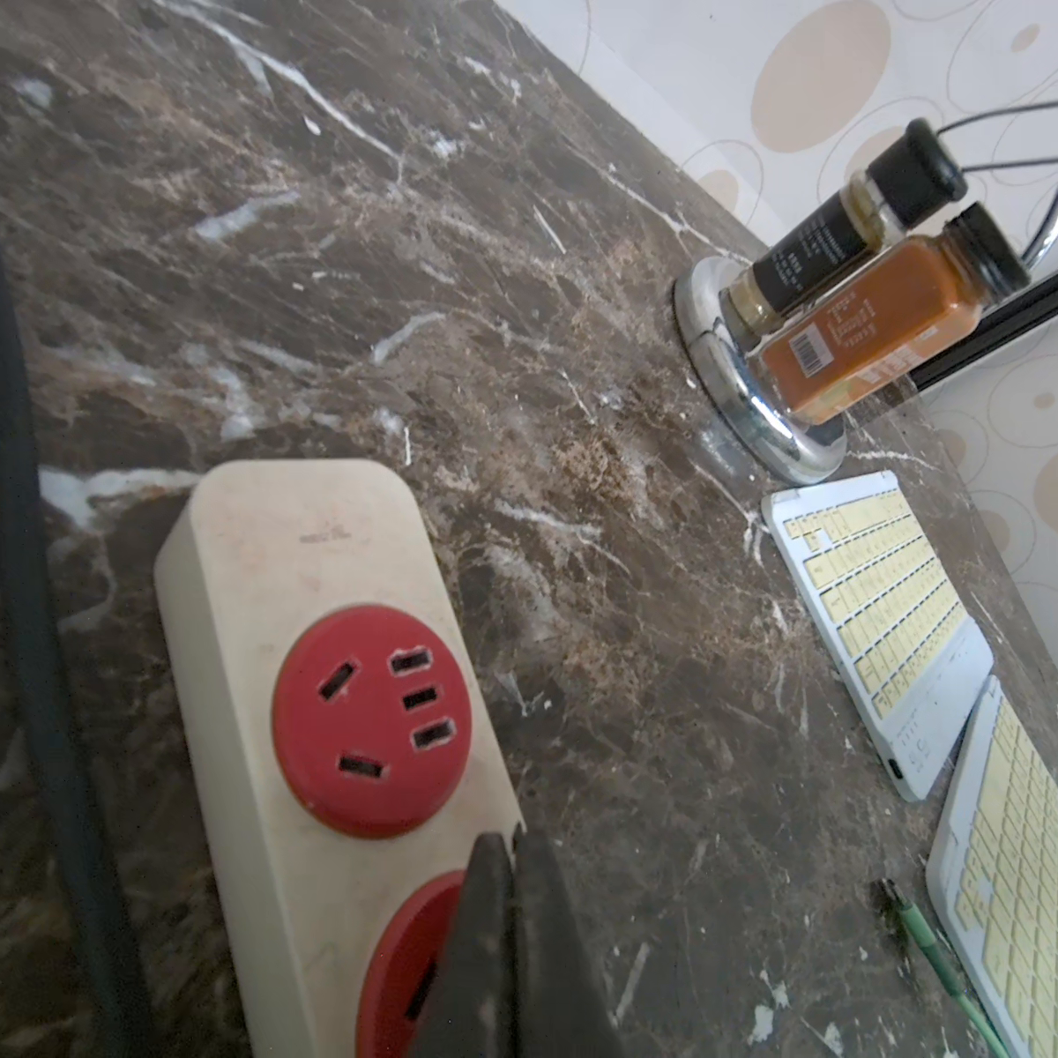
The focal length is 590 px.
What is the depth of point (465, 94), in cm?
28.9
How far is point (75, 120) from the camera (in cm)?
14.9
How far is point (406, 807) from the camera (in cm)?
9.8
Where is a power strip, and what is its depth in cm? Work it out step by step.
Position in the image: (300, 540)
Opposite edges: (197, 785), (490, 722)
Apparent size = √((490 − 197)² + (785 − 722)²) = 300 px
True size ≈ 5.2 cm
Depth = focal length × true size ÷ apparent size = 590 × 5.2 ÷ 300 = 10.2 cm
